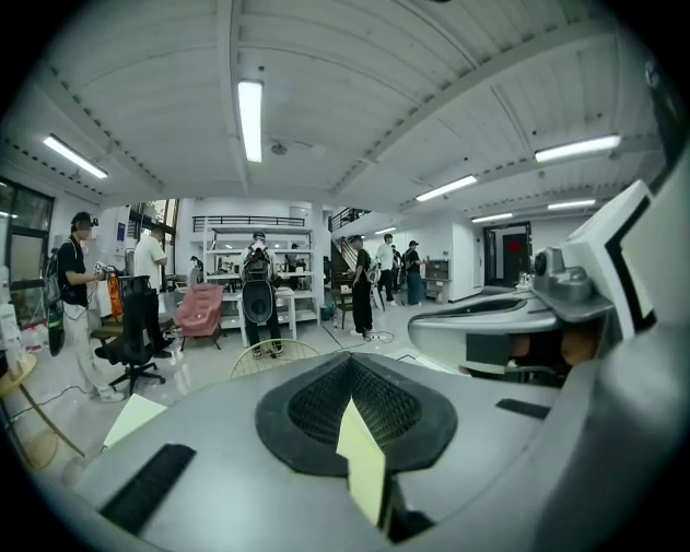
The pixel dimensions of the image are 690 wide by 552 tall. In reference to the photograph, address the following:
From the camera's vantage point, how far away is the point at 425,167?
2298 mm

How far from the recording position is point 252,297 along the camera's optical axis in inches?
64.52

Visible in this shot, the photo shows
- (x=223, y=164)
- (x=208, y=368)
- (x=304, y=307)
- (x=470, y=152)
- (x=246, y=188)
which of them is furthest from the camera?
(x=304, y=307)

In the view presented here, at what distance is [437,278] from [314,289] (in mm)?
3502

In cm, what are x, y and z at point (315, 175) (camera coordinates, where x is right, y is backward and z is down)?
(-54.1, -268.3, -181.2)

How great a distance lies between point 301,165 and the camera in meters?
2.34

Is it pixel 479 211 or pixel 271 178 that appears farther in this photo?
pixel 479 211

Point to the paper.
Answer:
(365, 461)

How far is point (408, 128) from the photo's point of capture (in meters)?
1.36

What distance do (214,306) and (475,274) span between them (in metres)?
6.76

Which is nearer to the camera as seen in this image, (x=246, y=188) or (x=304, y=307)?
(x=246, y=188)

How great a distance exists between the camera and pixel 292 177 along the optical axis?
8.816 feet

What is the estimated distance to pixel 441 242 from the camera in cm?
432.1

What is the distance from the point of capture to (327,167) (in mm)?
2450

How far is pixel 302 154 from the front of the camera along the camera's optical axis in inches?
80.92

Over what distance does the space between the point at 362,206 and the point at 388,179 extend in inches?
41.65

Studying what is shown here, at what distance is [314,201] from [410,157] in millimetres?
2060

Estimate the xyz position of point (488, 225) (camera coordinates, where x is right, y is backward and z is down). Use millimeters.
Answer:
(5250, -4730, -1879)
